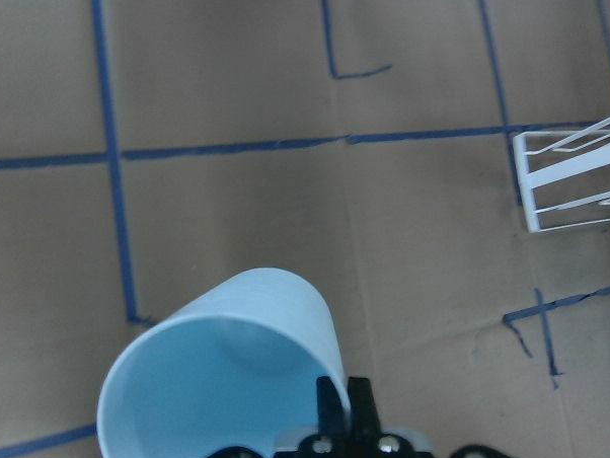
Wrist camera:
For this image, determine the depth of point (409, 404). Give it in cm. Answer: The depth is 52.0 cm.
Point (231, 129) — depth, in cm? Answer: Somewhere near 50.3 cm.
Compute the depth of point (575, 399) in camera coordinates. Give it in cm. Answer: It's 59.9 cm away.
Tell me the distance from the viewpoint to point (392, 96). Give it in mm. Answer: It's 578 mm away.
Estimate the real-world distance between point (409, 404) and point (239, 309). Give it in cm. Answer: ~43.4 cm
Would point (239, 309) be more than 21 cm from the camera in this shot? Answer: no
